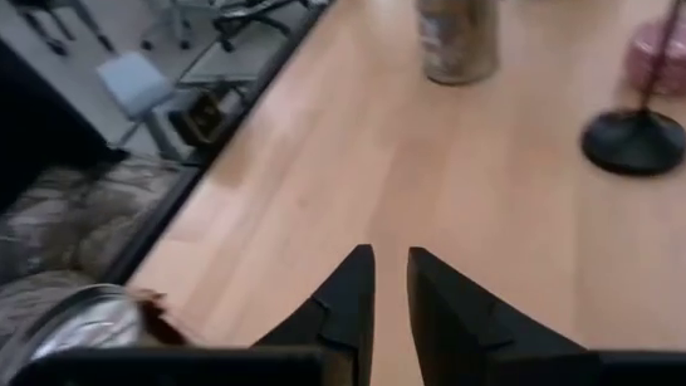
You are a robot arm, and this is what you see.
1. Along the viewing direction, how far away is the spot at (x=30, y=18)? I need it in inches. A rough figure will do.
117 inches
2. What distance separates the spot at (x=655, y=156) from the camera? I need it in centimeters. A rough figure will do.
28 centimeters
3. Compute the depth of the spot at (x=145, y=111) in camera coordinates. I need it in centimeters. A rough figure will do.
40 centimeters
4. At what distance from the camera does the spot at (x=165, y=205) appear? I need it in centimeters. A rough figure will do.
40 centimeters
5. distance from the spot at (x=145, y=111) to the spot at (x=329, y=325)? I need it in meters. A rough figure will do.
0.40 meters
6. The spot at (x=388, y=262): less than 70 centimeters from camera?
Yes
